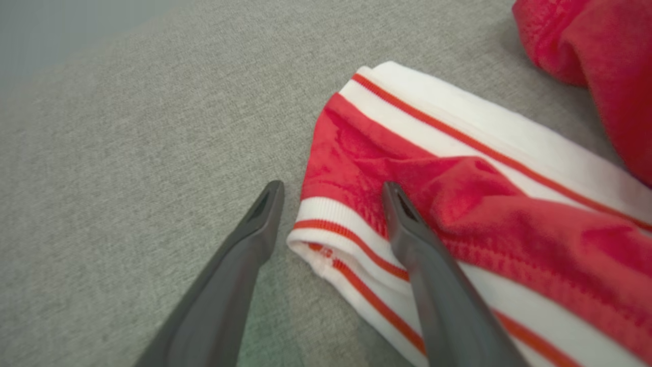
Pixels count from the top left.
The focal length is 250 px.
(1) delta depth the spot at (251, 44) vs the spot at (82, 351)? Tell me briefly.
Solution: It's 6.1 centimetres deeper.
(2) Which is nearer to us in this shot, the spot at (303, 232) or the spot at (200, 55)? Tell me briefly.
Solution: It's the spot at (303, 232).
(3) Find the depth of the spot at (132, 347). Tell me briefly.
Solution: 8.2 centimetres from the camera.
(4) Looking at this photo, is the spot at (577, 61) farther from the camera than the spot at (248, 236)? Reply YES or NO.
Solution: YES
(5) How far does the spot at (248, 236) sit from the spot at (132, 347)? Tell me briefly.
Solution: Around 6.0 centimetres, point to point.
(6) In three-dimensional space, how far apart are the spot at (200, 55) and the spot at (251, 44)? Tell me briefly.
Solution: Somewhere around 3.1 centimetres.
